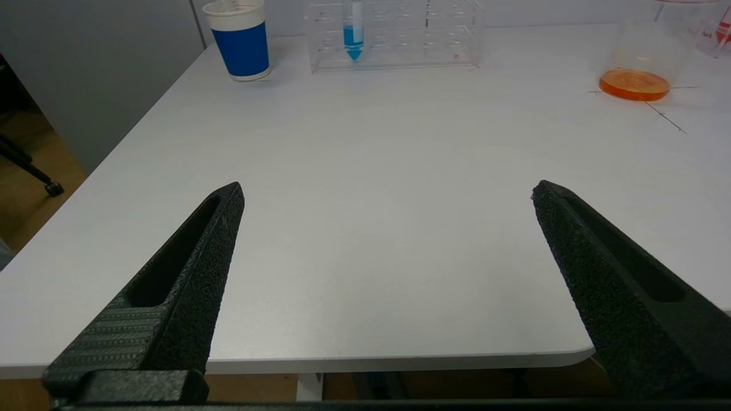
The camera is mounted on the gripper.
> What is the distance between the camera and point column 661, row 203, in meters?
It's 0.293 m away.
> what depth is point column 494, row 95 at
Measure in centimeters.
Roughly 44.4 cm.
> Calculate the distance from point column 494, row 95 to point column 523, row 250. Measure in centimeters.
Roughly 24.6 cm.
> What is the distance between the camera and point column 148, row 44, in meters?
Roughly 0.712 m from the viewpoint.
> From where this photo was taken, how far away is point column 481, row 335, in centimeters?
Roughly 22.0 cm from the viewpoint.
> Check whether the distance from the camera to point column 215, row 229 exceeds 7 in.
no
